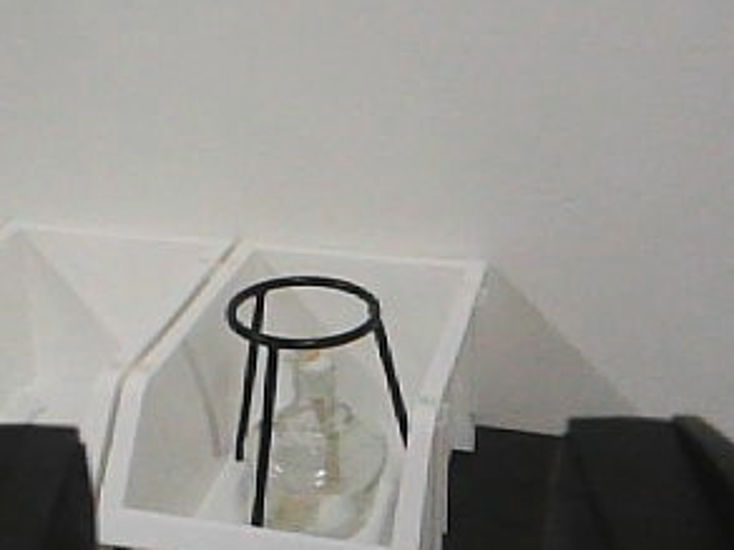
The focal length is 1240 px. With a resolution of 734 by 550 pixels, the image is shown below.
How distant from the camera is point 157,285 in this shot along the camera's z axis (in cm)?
79.0

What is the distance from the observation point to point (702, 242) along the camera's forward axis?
719 mm

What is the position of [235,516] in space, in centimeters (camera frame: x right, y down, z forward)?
(-7.3, 13.3, 69.9)

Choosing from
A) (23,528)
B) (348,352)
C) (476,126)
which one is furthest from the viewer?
(476,126)

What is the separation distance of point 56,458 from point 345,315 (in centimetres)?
57.6

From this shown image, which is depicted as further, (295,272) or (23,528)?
(295,272)

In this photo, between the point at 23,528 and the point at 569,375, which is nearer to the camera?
the point at 23,528

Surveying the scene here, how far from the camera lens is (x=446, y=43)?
2.308 ft

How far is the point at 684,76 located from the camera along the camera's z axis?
68.4cm

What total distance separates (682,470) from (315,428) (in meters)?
0.57

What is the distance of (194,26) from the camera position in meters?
0.73

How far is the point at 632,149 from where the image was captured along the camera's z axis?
27.78 inches

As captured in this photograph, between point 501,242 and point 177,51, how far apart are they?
226mm

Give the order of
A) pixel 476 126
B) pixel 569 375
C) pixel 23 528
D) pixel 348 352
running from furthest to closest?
1. pixel 569 375
2. pixel 476 126
3. pixel 348 352
4. pixel 23 528

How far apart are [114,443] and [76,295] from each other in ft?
0.72

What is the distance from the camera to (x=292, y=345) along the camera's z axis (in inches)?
24.30

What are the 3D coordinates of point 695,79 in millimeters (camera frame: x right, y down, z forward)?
(178, -107, 683)

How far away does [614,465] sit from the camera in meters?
0.11

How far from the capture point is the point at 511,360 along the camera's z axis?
30.45 inches

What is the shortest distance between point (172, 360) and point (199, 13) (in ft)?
0.70

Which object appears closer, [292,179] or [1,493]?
[1,493]

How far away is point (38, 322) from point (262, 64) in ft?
0.76

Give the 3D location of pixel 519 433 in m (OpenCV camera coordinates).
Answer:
(0.093, 0.097, 0.783)
